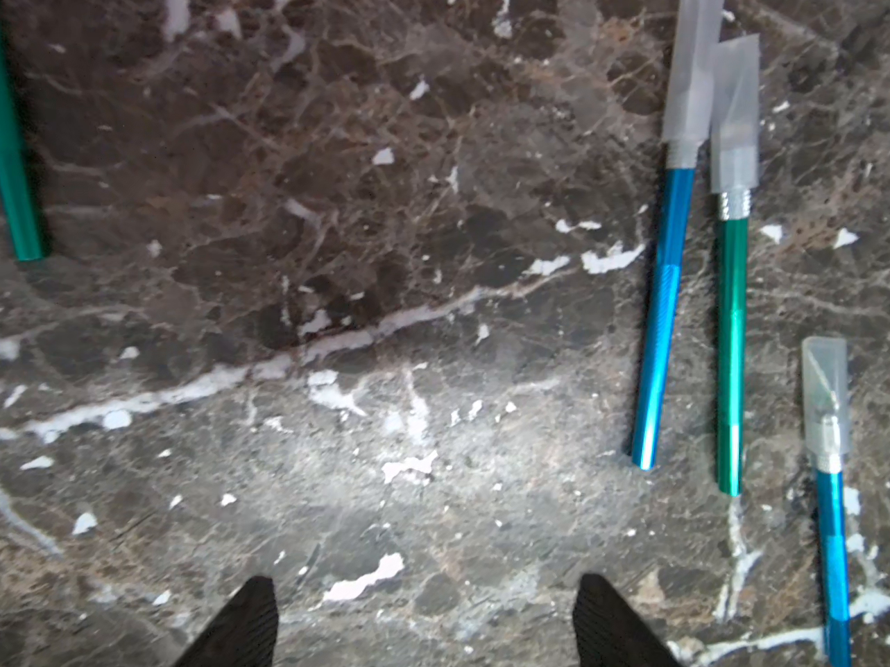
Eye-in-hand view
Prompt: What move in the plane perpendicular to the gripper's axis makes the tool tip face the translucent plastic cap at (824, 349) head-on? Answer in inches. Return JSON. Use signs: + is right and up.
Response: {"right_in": 5.5, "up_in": 0.5}

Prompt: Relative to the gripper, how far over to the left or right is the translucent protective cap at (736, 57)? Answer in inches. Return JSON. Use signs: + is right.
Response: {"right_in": 3.6}

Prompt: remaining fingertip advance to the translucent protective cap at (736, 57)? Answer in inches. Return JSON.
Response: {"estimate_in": 3.6}

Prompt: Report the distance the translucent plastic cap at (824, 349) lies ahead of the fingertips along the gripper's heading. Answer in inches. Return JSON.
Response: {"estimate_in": 3.1}

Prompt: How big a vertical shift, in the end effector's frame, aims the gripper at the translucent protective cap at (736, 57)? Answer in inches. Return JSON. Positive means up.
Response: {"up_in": 3.7}

